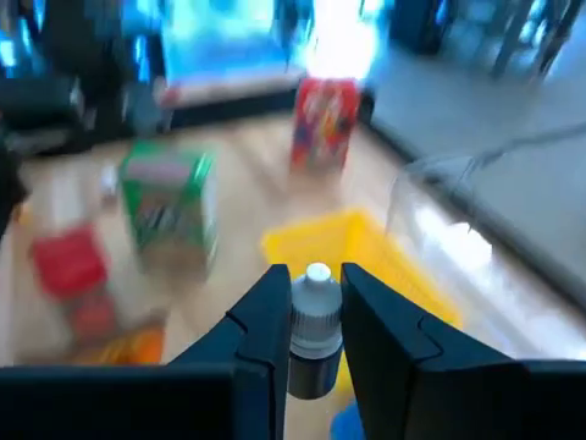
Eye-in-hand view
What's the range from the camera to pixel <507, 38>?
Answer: From the lens, pixel <507, 38> is about 111.7 inches away.
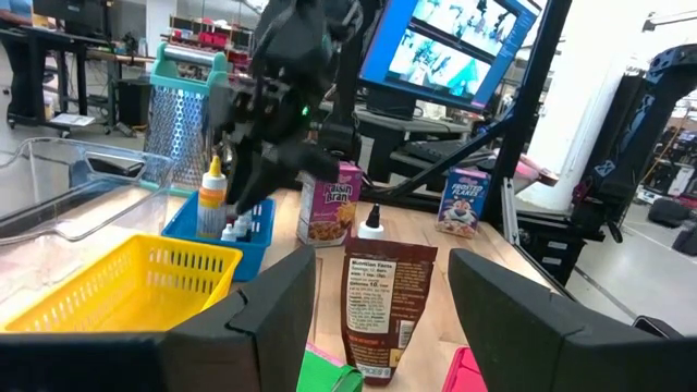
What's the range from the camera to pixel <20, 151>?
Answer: From the lens, pixel <20, 151> is about 17.6 inches away.
